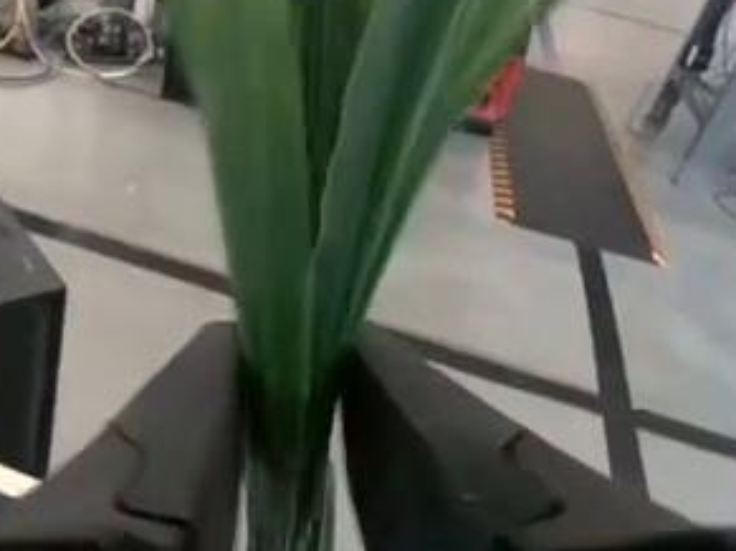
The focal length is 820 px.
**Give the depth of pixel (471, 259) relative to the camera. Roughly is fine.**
8 feet

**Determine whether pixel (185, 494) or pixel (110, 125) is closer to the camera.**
pixel (185, 494)

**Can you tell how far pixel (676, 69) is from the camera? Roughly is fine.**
13 feet

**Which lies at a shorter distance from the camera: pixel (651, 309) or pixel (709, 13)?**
pixel (651, 309)

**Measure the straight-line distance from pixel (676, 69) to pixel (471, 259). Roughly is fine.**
7 feet

